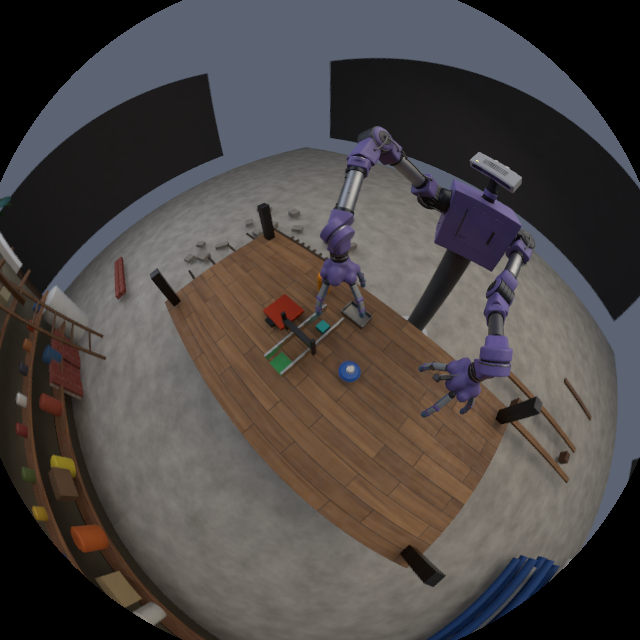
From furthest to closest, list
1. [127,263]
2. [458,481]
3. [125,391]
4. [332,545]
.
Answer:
[127,263], [125,391], [332,545], [458,481]

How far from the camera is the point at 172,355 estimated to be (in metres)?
1.745

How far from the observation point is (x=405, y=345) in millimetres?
961

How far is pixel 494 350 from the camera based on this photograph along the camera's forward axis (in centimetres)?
34.3

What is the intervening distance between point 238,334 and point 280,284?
0.372 meters

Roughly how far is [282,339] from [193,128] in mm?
9288

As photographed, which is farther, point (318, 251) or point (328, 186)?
point (328, 186)

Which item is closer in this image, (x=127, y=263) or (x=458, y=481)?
(x=458, y=481)

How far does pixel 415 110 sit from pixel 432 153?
5.613ft

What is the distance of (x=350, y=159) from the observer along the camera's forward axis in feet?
1.666

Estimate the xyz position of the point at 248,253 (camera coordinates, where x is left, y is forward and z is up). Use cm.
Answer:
(48.8, 132.8, 45.4)

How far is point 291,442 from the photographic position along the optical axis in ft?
2.432

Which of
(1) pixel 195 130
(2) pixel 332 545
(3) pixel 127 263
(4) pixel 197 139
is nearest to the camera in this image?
(2) pixel 332 545

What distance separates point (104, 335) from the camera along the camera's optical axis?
1852 mm

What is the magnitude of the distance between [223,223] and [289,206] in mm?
1129

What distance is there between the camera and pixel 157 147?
401.2 centimetres

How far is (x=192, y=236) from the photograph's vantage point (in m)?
2.815

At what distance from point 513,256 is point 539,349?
96.08 inches

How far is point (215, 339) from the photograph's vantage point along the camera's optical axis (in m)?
0.988

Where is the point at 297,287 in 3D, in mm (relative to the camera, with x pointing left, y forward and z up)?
(125, 1155, 181)

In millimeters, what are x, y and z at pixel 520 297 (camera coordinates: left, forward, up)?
(-3009, 2113, 338)

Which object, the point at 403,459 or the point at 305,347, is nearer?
the point at 403,459

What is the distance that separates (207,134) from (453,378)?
9.896 meters
